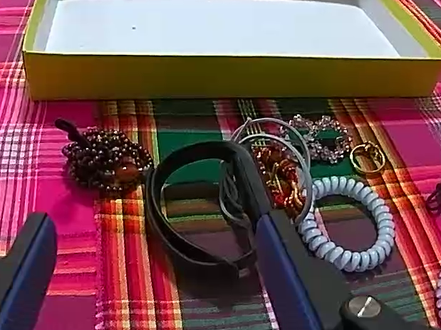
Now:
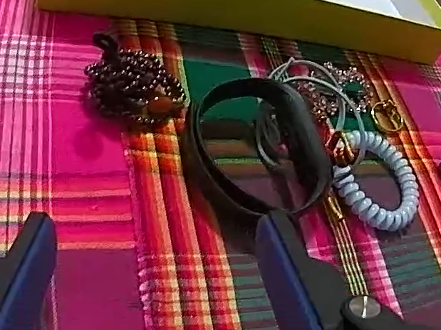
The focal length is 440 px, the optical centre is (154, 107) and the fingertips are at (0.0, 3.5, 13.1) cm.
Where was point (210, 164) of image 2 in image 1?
[162, 224]
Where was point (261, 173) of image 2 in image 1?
[223, 226]
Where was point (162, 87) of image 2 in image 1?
[132, 158]
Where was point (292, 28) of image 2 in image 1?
[270, 87]
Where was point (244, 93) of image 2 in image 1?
[201, 157]
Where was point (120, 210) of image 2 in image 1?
[86, 264]
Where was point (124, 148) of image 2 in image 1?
[95, 213]
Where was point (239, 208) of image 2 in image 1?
[188, 260]
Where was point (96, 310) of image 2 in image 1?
out of view
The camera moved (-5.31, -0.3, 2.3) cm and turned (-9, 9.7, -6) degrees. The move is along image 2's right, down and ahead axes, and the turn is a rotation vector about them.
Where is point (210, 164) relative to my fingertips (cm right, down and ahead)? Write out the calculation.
In image 1: (162, 224)
Lens distortion: small
Without the rotation = (162, 224) rotated by (9, -9.7, 6) degrees = (79, 150)
Shift in x = 79 - 210 = -131 px
Pixels from centre = 79 - 154 = -75 px
Depth = (focal length * move right - pixels from centre * move ahead) / shift = (440 * (-5.31) - (-75) * 2.3) / (-131) = (-2336.4 - (-172.5)) / (-131) = -2163.9 / (-131) = 16.5 cm
Right of the camera = (x - centre x) * depth / focal length = (210 - 154) * 16.5 / 440 = 2.1 cm
Down from the camera = (y - centre y) * depth / focal length = (164 - 107) * 16.5 / 440 = 2.1 cm
From the fingertips = (right, down, depth) - fingertips = (2.1, 2.1, 16.5) - (0.0, 3.5, 13.1) = (2.1, -1.4, 3.4) cm
Between the fingers? no
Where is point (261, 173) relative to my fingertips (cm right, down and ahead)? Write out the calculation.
In image 1: (223, 226)
Lens distortion: small
Without the rotation = (223, 226) rotated by (9, -9.7, 6) degrees = (138, 156)
Shift in x = 138 - 261 = -123 px
Pixels from centre = 138 - 154 = -16 px
Depth = (focal length * move right - pixels from centre * move ahead) / shift = (440 * (-5.31) - (-16) * 2.3) / (-123) = (-2336.4 - (-36.8)) / (-123) = -2299.6 / (-123) = 18.7 cm
Right of the camera ≈ 4.7 cm
Down from the camera ≈ 2.9 cm
From the fingertips = (right, down, depth) - fingertips = (4.7, 2.9, 18.7) - (0.0, 3.5, 13.1) = (4.7, -0.6, 5.6) cm
Between the fingers? no
